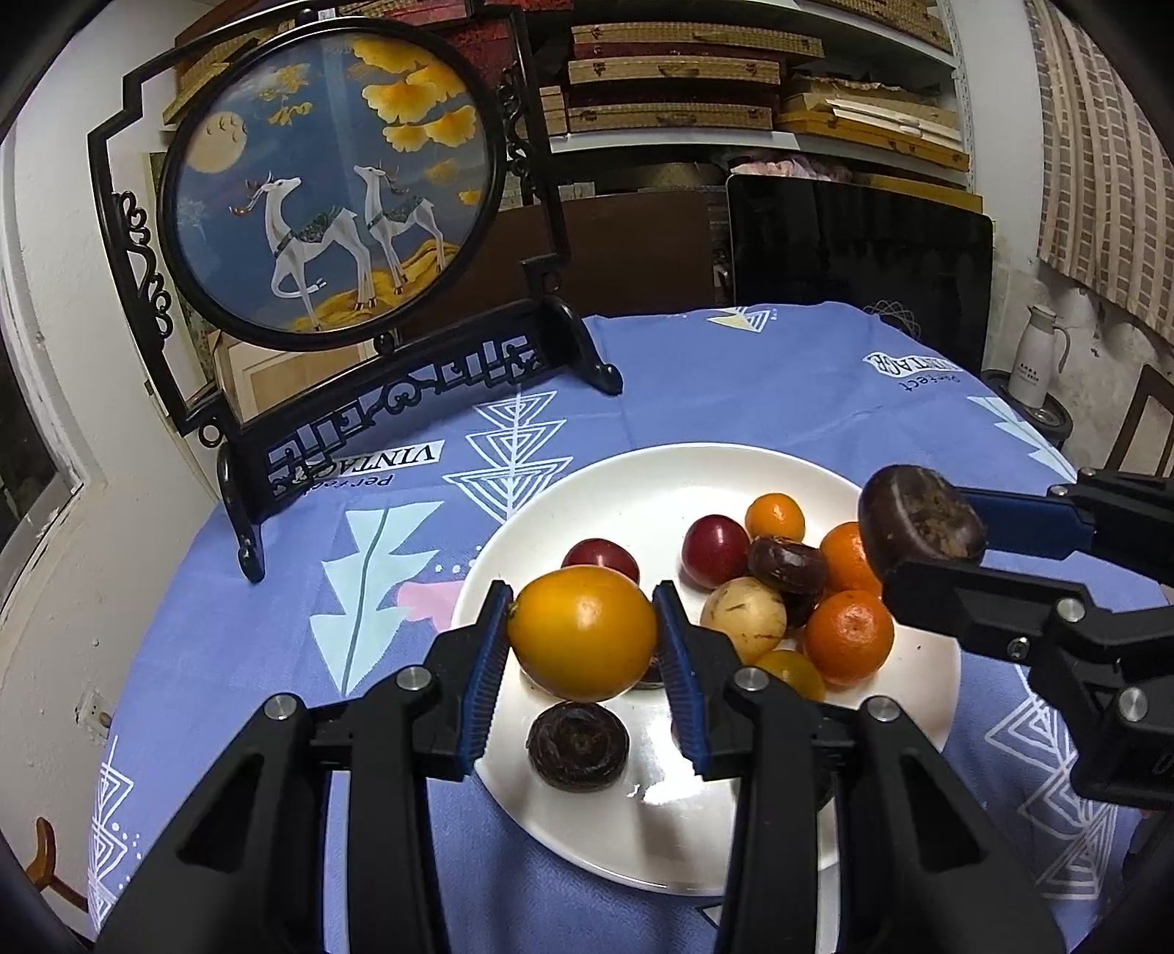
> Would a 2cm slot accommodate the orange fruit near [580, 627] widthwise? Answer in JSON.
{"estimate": false}
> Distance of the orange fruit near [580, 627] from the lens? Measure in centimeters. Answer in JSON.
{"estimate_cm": 9.9}
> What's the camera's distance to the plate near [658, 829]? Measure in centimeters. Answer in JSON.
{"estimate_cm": 14.2}
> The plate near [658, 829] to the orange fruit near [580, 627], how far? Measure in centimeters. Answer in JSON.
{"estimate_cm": 12.0}
